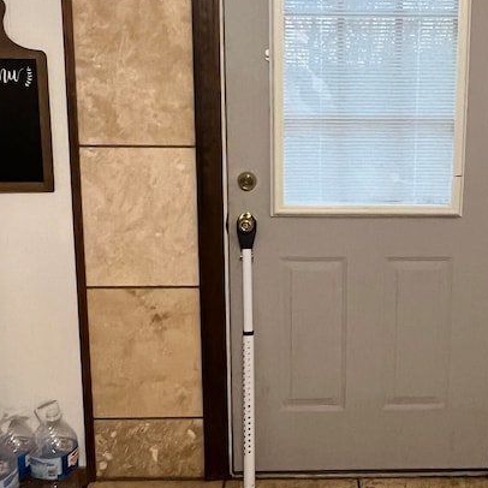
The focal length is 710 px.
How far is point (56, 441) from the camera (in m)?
2.33
